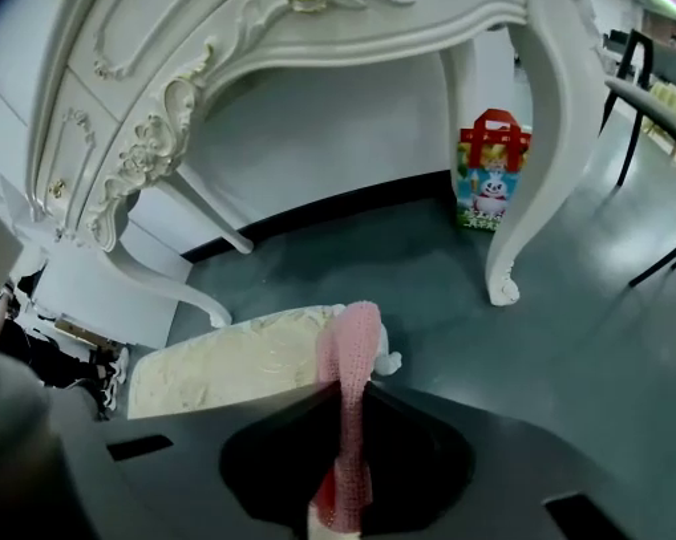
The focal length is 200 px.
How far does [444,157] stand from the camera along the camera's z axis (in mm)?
545

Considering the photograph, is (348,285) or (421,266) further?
(348,285)

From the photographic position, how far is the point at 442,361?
412mm

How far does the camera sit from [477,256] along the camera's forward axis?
50.3 cm

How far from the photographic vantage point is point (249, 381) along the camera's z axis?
0.12m

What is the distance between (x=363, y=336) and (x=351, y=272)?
1.834ft

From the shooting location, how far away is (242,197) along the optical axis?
2.504 feet

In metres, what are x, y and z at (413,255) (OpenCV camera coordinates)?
(0.233, -0.048, 0.594)

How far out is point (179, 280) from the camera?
109.4 cm

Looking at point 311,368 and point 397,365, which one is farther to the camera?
point 397,365

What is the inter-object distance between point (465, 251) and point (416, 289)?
194 millimetres

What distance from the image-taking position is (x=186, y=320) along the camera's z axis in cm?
93.5

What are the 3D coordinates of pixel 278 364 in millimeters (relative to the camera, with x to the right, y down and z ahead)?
(-39, 59, 117)

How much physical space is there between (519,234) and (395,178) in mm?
488

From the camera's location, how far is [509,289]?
1.178ft

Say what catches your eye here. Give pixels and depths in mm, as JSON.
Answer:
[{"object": "cloth", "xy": [349, 378], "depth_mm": 92}, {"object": "colourful gift bag", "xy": [492, 171], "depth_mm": 369}]

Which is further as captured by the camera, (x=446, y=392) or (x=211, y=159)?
(x=211, y=159)

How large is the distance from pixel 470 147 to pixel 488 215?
21.4cm
